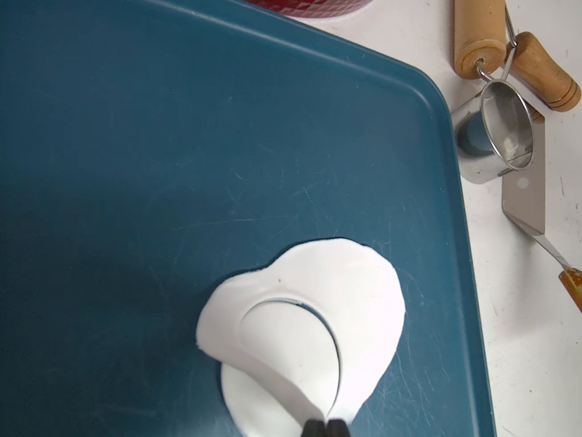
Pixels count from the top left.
* **gripper opening for the white dough at (273, 345):** 113 millimetres
* **the wooden handle at (537, 69) distance from the blue board at (158, 141):** 349 millimetres
* **the white dough at (273, 345) depth from viewpoint:** 148 millimetres
